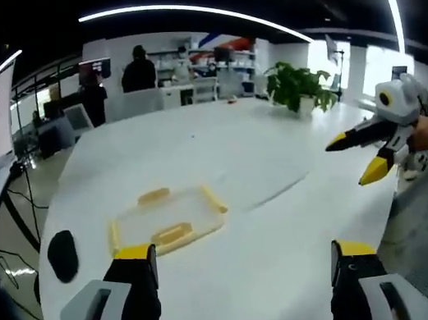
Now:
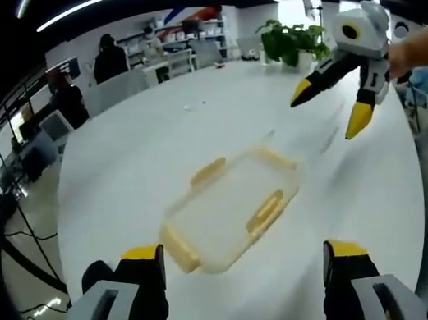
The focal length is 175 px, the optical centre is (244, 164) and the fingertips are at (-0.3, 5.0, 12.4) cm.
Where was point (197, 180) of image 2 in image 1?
[143, 201]
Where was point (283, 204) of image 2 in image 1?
[193, 236]
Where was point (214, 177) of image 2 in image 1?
[158, 203]
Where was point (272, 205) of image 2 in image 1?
[175, 232]
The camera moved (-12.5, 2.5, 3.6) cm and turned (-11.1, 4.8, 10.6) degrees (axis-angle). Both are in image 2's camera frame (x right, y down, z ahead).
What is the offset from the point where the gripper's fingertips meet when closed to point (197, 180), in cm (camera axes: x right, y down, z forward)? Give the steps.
In image 1: (143, 201)
Lens distortion: too large to triangulate
Depth by eye: about 21.9 cm
Right of the camera: about -6.0 cm
Down from the camera: about 2.2 cm
From the fingertips = (right, down, depth) - fingertips = (-6.0, 2.2, 21.9) - (-0.3, 5.0, 12.4) = (-5.7, -2.8, 9.5) cm
Between the fingers? no
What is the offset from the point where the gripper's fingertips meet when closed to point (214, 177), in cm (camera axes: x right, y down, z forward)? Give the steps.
In image 1: (158, 203)
Lens distortion: too large to triangulate
Depth by eye: about 24.9 cm
Right of the camera: about -4.4 cm
Down from the camera: about 2.0 cm
From the fingertips = (right, down, depth) - fingertips = (-4.4, 2.0, 24.9) - (-0.3, 5.0, 12.4) = (-4.1, -3.0, 12.5) cm
Between the fingers? no
